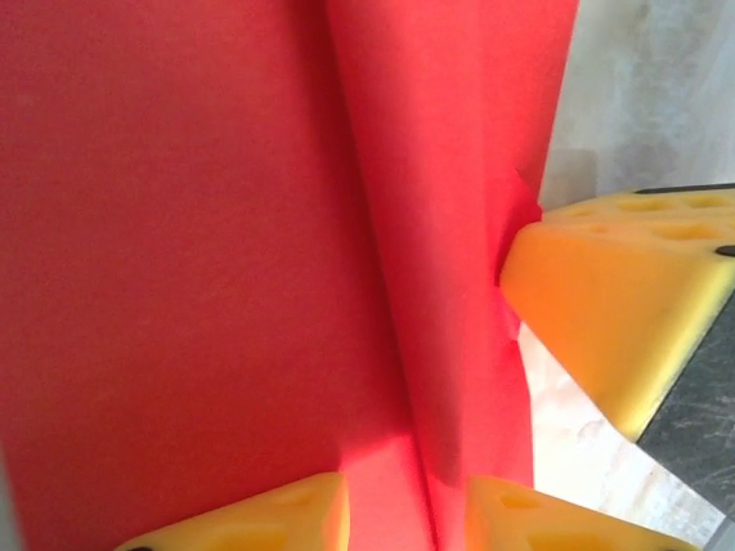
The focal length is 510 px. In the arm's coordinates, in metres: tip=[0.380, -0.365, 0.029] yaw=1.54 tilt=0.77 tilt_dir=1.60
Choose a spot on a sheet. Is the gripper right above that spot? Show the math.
Sheet: at (167, 258)
Going straight down, the gripper lands at: (386, 482)
Gap right in the picture ≈ -0.031 m
Gap up in the picture ≈ 0.051 m
Picture right, in the arm's axes = (cos(yaw), sin(yaw)) = (cos(1.54), sin(1.54)) = (0.031, 1.000)
Picture up, in the arm's axes = (-sin(yaw), cos(yaw)) = (-1.000, 0.031)
Move = gap right × picture right + gap up × picture up = -0.031 × (0.031, 1.000) + 0.051 × (-1.000, 0.031) = (-0.052, -0.029) m
Goal = tip + move = (0.380, -0.365) + (-0.052, -0.029) = (0.328, -0.394) m
Length of the move = √((-0.052)² + (-0.029)²) = 0.060 m
Lined up (within 0.02 m)? 0.060 ≥ 0.02, so no
